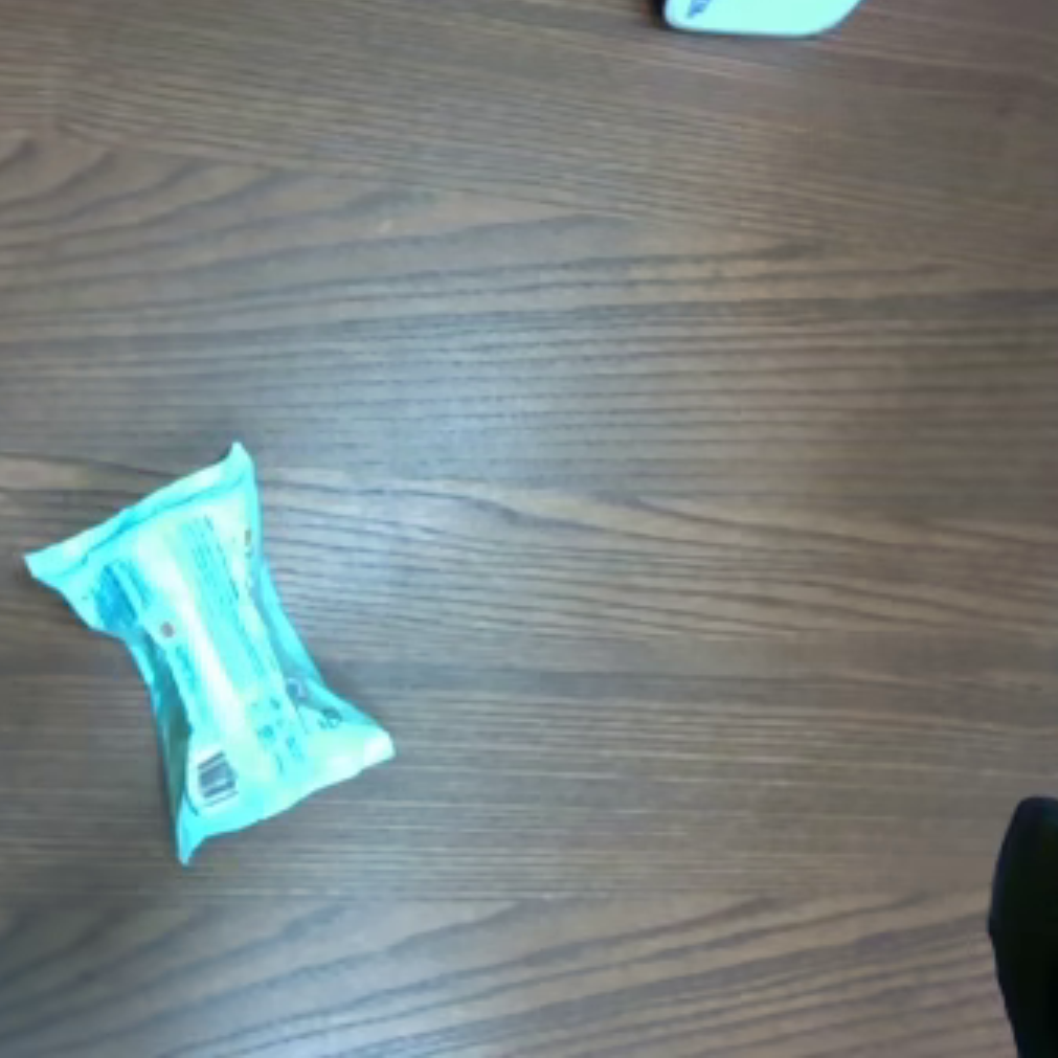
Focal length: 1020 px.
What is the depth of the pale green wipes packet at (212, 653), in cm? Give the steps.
Actual size ≈ 11.9 cm
Opposite edges: (135, 505), (291, 803)
Size in pixels = √((291 - 135)² + (803 - 505)²) = 336 px
Distance = focal length × actual size / size in pixels = 1020 × 11.9 / 336 = 36.1 cm
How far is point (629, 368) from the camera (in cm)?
43.1
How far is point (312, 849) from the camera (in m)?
0.385
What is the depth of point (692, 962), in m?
0.413
